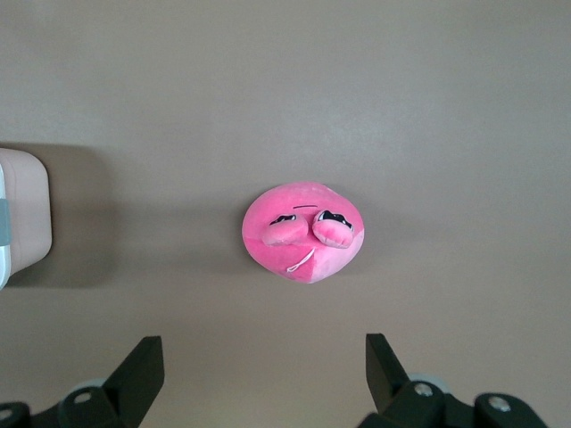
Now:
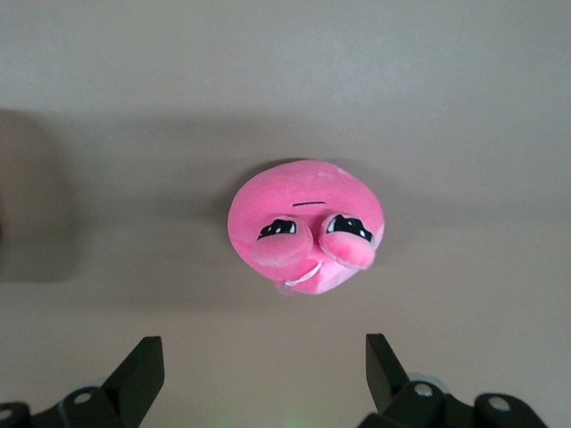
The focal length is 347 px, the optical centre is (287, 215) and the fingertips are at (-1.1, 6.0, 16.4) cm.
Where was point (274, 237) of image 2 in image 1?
[279, 223]
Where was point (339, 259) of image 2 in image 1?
[327, 239]
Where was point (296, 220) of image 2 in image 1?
[296, 214]
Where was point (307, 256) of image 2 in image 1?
[304, 242]
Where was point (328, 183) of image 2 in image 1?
[320, 194]
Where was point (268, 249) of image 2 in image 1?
[276, 229]
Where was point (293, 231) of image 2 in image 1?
[293, 219]
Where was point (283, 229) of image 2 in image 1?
[286, 219]
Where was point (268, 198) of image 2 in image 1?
[275, 203]
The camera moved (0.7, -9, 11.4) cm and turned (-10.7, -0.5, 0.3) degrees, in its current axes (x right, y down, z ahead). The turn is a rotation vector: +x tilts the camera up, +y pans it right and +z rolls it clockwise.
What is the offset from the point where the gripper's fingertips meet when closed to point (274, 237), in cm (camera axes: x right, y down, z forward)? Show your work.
In image 1: (279, 223)
Lens distortion: small
Corrected for the turn = (279, 223) rotated by (10.7, 0.5, -0.3) degrees = (282, 158)
Shift in y = 158 - 237 = -79 px
Pixels from centre = 158 - 215 = -57 px
Depth = (focal length * move down - pixels from centre * move ahead) / shift = (347 * (-9) - (-57) * 11.4) / (-79) = (-3123 - (-649.8)) / (-79) = -2473.2 / (-79) = 31.3 cm
Right of the camera = (x - centre x) * depth / focal length = (274 - 287) * 31.3 / 347 = -1.2 cm
Down from the camera = (y - centre y) * depth / focal length = (237 - 215) * 31.3 / 347 = 2.0 cm
Offset = (right, down, depth) - fingertips = (-1.2, 2.0, 31.3) - (-1.1, 6.0, 16.4) = (-0.1, -4.0, 14.9) cm
Between the fingers? no
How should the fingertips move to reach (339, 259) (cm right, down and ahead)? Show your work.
In image 1: (327, 239)
Lens distortion: small
Corrected for the turn = (327, 239) rotated by (10.7, 0.5, -0.3) degrees = (330, 174)
Shift in y = 174 - 259 = -85 px
Pixels from centre = 174 - 215 = -41 px
Depth = (focal length * move down - pixels from centre * move ahead) / shift = (347 * (-9) - (-41) * 11.4) / (-85) = (-3123 - (-467.4)) / (-85) = -2655.6 / (-85) = 31.2 cm
Right of the camera = (x - centre x) * depth / focal length = (339 - 287) * 31.2 / 347 = 4.7 cm
Down from the camera = (y - centre y) * depth / focal length = (259 - 215) * 31.2 / 347 = 4.0 cm
Offset = (right, down, depth) - fingertips = (4.7, 4.0, 31.2) - (-1.1, 6.0, 16.4) = (5.8, -2.0, 14.8) cm
Between the fingers? no
